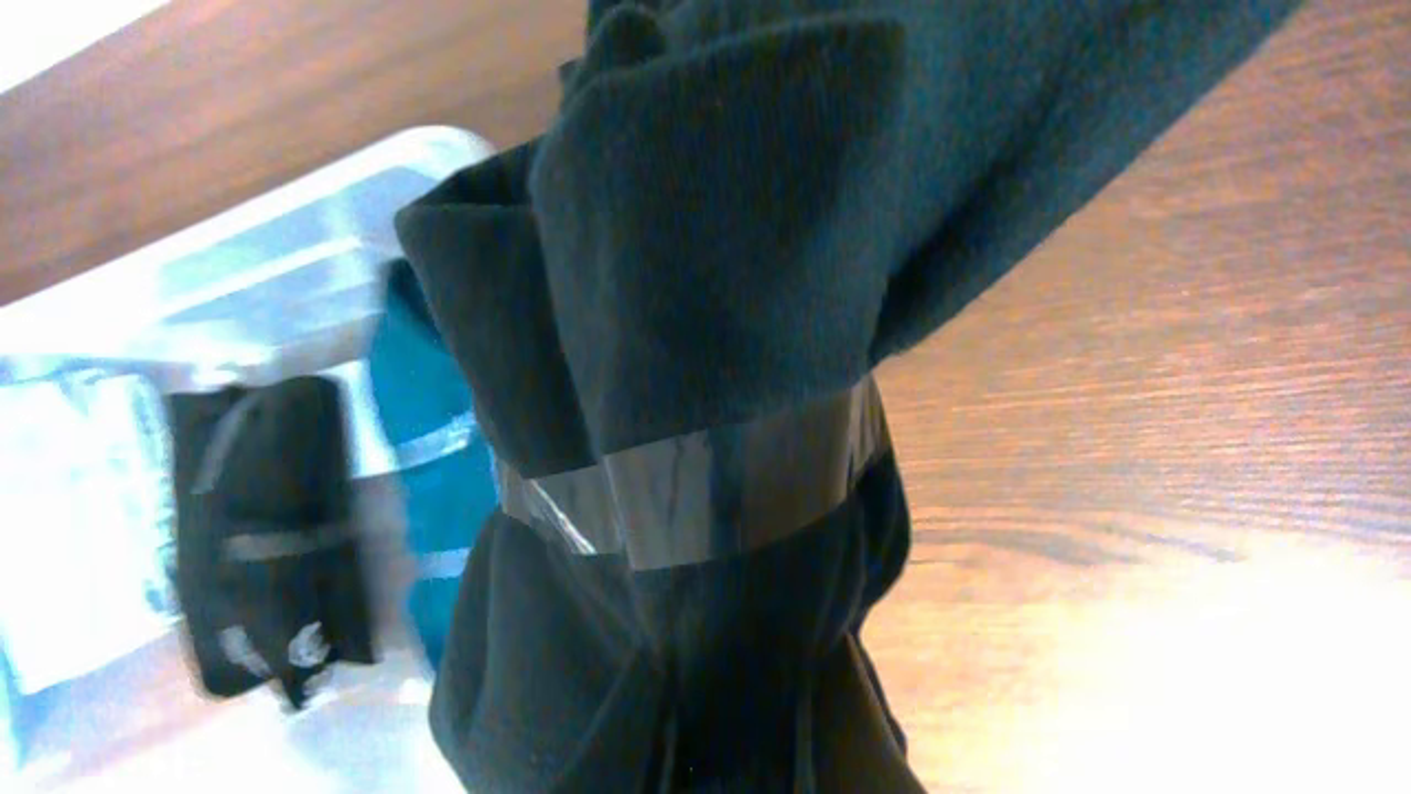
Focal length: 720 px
Considering only the image's vertical axis, the way the black garment at pixel (272,592) lies from the blue garment at pixel (419,382) is down.
In order to be centred horizontally, the black garment at pixel (272,592) would have to be shifted to the right.
